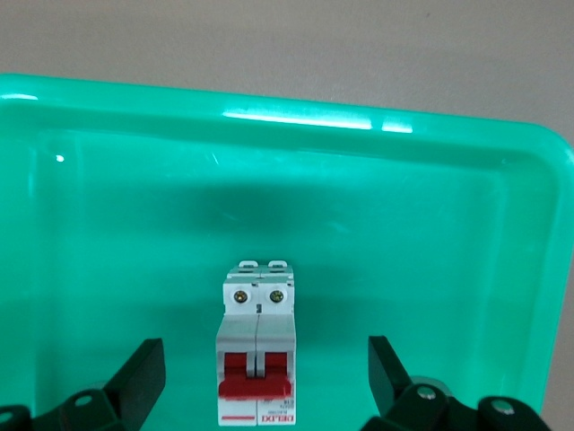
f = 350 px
46 centimeters: is the green tray @ [467, 270] farther than that from the camera? (Y/N) -> N
The breaker @ [257, 345] is how far from the camera? A rough figure will do. -> 15 centimeters
What's the distance from my viewpoint to the spot at pixel [487, 16]? A rough figure will do. -> 20 centimeters
